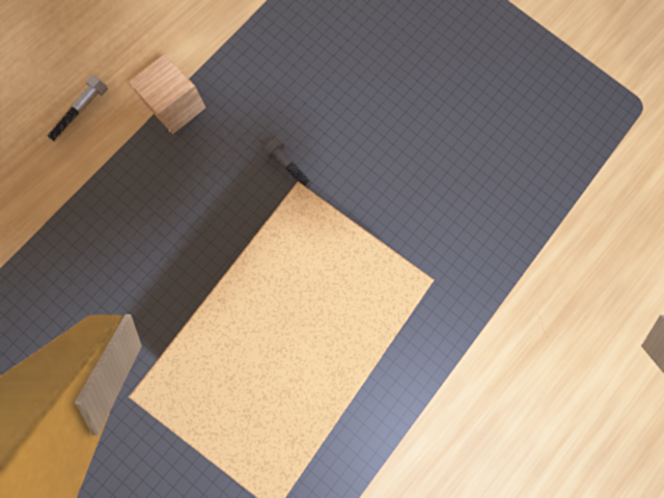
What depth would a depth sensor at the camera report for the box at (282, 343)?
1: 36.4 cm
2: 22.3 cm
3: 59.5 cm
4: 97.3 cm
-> 2
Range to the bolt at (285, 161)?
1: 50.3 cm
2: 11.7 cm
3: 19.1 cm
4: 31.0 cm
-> 4
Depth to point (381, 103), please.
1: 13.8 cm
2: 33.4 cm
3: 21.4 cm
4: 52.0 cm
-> 2
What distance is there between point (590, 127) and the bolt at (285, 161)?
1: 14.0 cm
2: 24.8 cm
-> 2
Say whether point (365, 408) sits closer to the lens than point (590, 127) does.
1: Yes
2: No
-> 1
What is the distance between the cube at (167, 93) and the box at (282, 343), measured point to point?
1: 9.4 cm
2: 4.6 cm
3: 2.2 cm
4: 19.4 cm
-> 4
